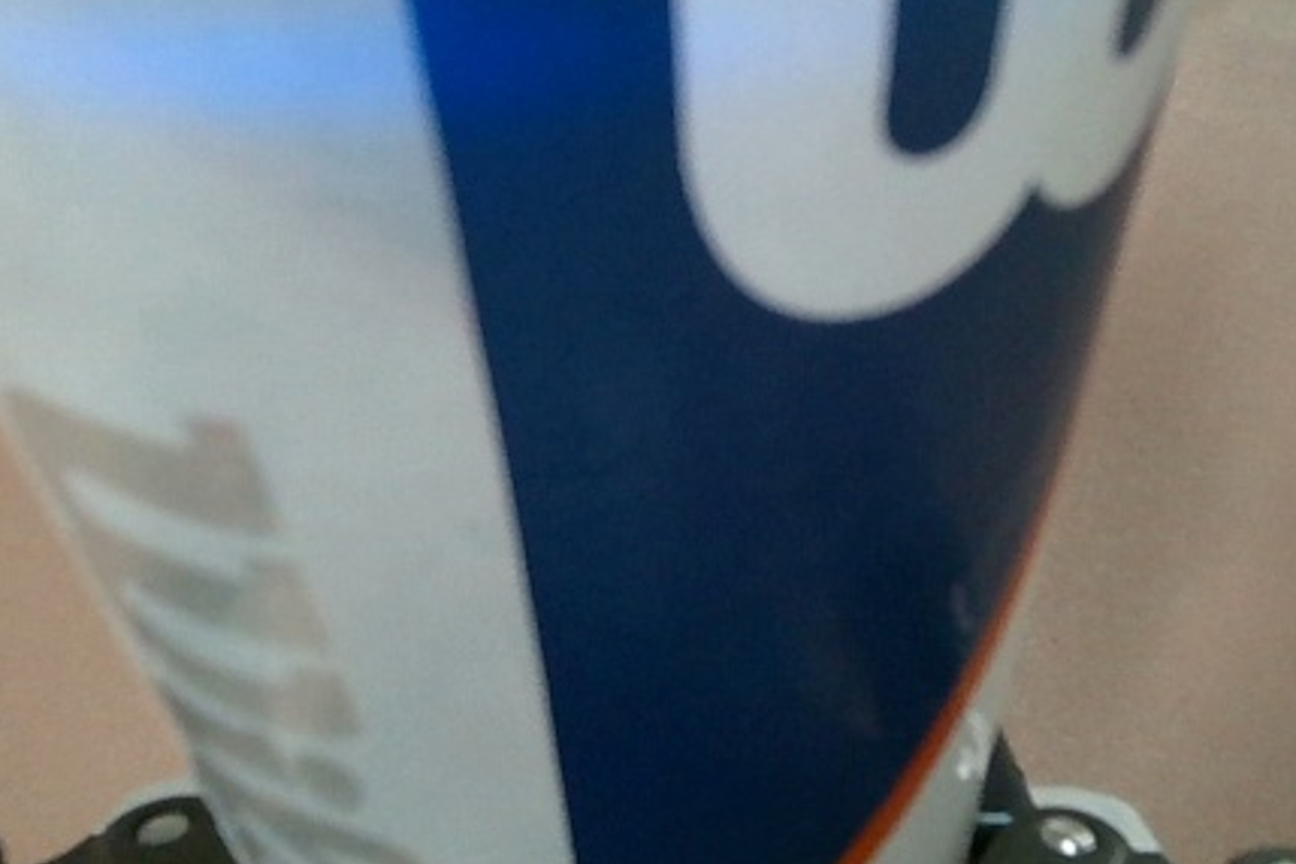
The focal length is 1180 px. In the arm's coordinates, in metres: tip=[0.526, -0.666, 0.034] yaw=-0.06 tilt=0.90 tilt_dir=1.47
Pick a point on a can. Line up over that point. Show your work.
Can: at (660, 179)
Going straight down, the gripper lands at: (655, 854)
Gap right in the picture ≈ 0.002 m
Gap up in the picture ≈ -0.027 m (measured parallel to the ground, though from here the point appears above the landing spot)
Picture right, in the arm's axes = (cos(yaw), sin(yaw)) = (cos(-0.06), sin(-0.06)) = (0.998, -0.060)
Picture up, in the arm's axes = (-sin(yaw), cos(yaw)) = (0.060, 0.998)
Move = gap right * picture right + gap up * picture up = 0.002 * (0.998, -0.060) + (-0.027) * (0.060, 0.998) = (0.000, -0.027) m
New position = tip + move = (0.526, -0.666) + (0.000, -0.027) = (0.526, -0.693) m
Distance to move = sqrt(0.000^2 + (-0.027)^2) = 0.027 m
Lined up before the move (within 0.02 m)? 0.027 >= 0.02, so no
